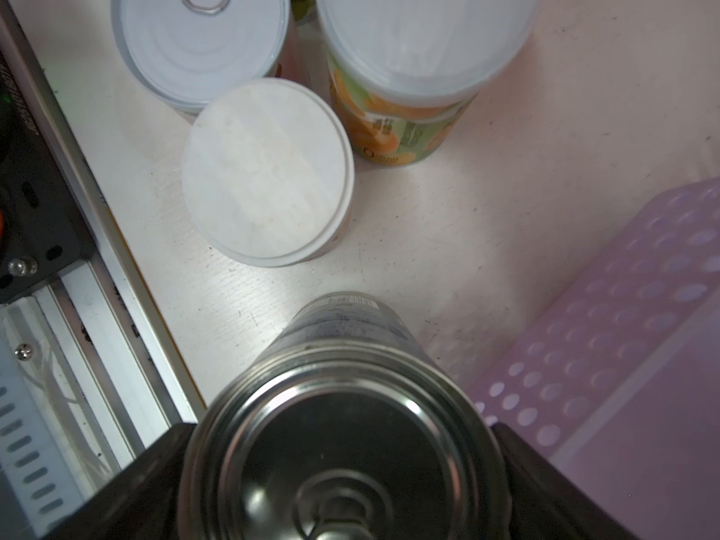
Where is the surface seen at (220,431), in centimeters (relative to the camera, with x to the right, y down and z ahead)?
(-3.3, 3.5, 7.0)

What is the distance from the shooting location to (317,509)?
0.072 meters

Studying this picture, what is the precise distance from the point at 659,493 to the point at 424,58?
0.889 ft

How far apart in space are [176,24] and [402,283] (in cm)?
15.9

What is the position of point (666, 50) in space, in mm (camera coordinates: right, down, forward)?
(180, -121, 188)

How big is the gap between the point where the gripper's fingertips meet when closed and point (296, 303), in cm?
10.4

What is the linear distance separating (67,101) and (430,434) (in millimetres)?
262

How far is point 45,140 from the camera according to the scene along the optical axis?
0.582 ft

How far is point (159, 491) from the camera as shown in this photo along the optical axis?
2.84 inches

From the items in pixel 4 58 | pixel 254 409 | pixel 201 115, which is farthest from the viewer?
pixel 4 58

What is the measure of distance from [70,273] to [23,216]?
39 millimetres

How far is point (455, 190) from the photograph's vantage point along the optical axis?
18.7 cm

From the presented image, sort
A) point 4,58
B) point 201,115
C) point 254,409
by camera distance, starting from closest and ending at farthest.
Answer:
point 254,409 → point 201,115 → point 4,58

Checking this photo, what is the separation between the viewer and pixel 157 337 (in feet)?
0.607

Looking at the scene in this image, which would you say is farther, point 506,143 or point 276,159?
point 506,143

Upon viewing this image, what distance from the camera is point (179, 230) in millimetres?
184

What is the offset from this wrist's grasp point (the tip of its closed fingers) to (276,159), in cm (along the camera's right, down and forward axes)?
(-2.7, -8.9, 1.7)

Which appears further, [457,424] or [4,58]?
[4,58]

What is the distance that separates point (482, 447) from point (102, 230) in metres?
0.225

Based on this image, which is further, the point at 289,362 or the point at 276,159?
the point at 276,159

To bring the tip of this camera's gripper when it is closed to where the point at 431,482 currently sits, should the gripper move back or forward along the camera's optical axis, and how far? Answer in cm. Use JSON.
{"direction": "back", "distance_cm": 2.2}

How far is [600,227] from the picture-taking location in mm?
190

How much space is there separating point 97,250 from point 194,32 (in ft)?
0.469

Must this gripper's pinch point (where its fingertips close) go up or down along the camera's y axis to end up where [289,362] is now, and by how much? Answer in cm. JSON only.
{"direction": "up", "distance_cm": 3.0}

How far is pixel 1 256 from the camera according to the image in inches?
6.71

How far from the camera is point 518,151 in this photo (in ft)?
0.614

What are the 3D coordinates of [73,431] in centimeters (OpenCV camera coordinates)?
(-18.4, 9.7, 18.5)
